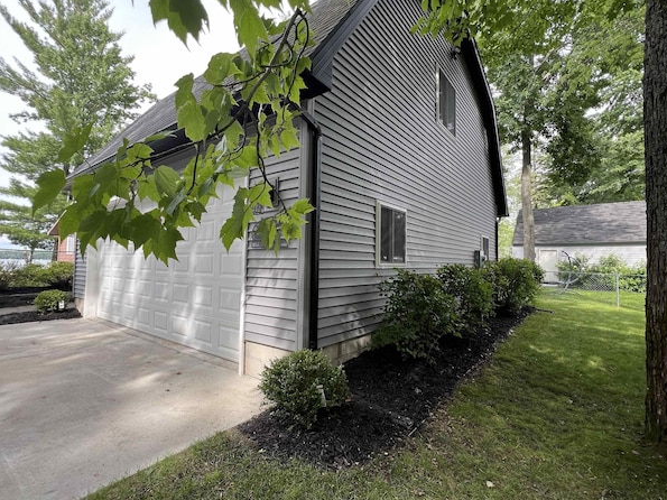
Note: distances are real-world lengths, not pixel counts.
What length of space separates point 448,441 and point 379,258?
2.81 meters

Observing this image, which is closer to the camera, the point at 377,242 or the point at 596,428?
the point at 596,428

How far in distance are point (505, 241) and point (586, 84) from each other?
2393 cm

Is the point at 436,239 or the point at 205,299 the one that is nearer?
the point at 205,299

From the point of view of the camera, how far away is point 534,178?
1066 inches

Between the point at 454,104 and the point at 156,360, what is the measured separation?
27.3 ft

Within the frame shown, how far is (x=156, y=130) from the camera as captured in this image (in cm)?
586

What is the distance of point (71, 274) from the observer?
37.0 ft

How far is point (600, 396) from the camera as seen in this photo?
3750 millimetres

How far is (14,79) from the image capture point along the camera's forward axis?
13.5m

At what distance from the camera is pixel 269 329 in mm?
4051

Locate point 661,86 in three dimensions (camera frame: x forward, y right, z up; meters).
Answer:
(2.49, 2.53, 1.26)

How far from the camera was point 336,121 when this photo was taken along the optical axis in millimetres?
4295

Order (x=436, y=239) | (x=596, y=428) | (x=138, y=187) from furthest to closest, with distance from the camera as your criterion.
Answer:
(x=436, y=239) > (x=596, y=428) > (x=138, y=187)

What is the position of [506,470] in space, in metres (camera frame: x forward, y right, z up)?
(2.43, 1.28, -1.64)

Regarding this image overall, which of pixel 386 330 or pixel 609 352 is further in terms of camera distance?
pixel 609 352

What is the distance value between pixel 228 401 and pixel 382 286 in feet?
8.94

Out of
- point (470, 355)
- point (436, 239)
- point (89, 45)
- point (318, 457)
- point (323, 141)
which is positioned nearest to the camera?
point (318, 457)

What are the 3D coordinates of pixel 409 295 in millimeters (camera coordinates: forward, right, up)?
(4560, 1064, -630)

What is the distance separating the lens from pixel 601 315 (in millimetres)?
8593

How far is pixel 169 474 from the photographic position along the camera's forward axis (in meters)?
2.32

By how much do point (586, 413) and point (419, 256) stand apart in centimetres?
353

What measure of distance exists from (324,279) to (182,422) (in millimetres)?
2033
